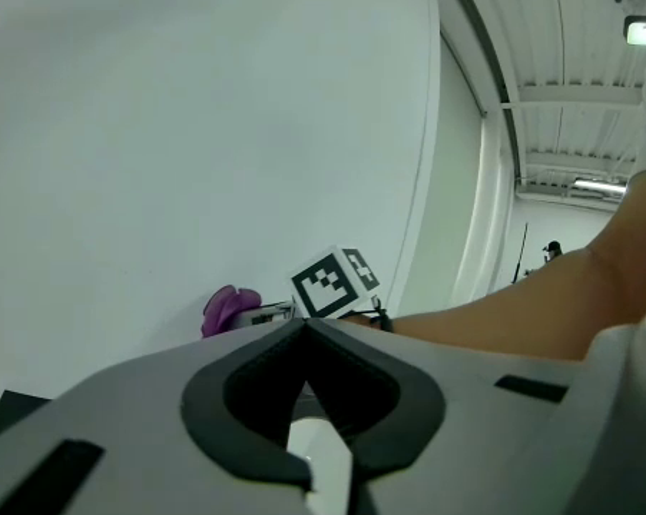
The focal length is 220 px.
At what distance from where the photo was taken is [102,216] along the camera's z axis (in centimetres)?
19.4

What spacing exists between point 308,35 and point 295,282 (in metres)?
0.450

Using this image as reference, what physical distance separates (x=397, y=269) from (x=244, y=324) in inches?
22.27

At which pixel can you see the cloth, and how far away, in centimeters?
(228,309), 26.1 centimeters

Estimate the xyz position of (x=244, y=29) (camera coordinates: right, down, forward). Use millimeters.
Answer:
(-120, -358, 211)

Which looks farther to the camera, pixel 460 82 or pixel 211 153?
pixel 460 82

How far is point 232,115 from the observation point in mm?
259

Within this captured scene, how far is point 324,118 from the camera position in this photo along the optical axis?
1.189ft

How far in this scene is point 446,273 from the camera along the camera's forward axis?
5.674 feet

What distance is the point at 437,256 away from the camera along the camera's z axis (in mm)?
1446

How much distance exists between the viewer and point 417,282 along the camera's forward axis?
130.7 centimetres

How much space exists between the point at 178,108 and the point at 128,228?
0.588 feet

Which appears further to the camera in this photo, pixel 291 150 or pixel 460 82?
pixel 460 82

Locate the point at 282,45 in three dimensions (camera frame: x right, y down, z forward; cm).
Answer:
(-6.3, -36.6, 26.0)

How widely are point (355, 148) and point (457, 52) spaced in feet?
5.698

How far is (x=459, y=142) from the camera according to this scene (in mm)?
1315

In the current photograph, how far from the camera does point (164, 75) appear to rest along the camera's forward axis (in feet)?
0.583

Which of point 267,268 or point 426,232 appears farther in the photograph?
point 426,232
